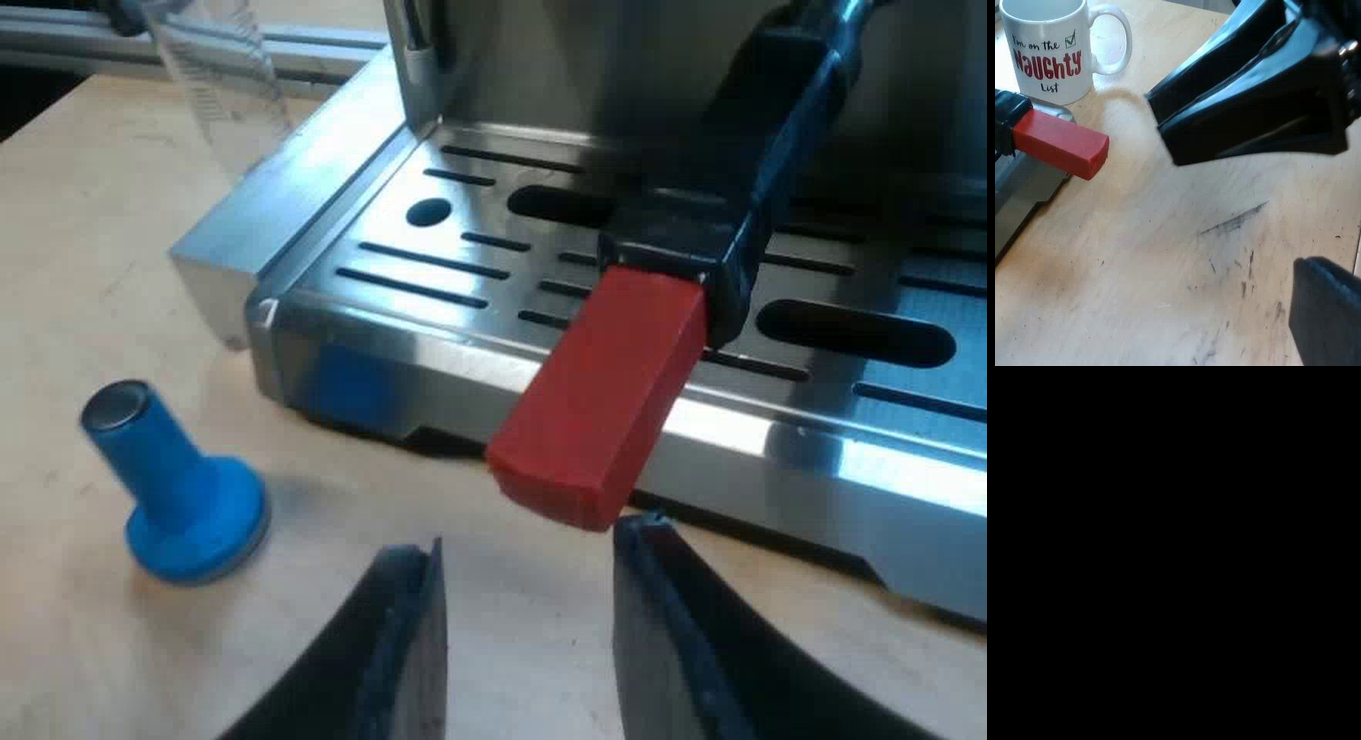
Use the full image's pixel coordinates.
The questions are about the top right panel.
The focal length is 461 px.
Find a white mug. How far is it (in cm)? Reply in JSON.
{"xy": [1048, 49], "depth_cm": 43.1}
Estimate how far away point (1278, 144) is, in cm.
20.0
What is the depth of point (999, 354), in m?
0.315
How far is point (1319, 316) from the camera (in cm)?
10.5
